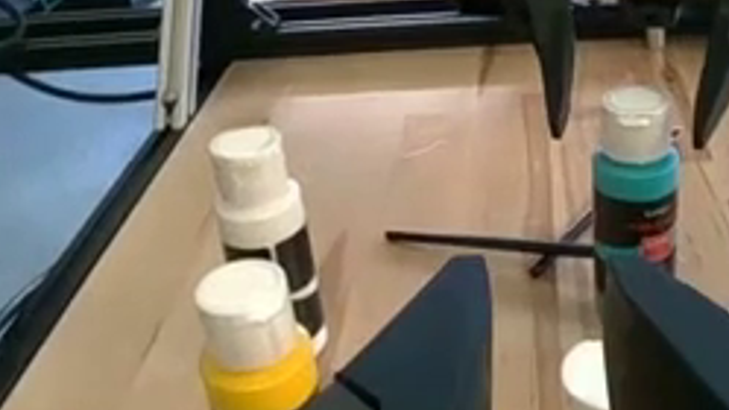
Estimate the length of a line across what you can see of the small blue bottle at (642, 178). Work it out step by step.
Real span ≈ 3.2 cm
Edge pixels: (595, 178), (677, 178)
Span in pixels = 677 - 595 = 82 px
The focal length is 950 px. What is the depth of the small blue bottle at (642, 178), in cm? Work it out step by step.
Distance = focal length × real span / span in pixels = 950 × 3.2 / 82 = 37.1 cm
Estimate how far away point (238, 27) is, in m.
0.690
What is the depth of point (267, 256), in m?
0.364
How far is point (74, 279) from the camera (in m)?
0.460
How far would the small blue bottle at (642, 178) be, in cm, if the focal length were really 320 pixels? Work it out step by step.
Distance = focal length × real span / span in pixels = 320 × 3.2 / 82 = 12.5 cm
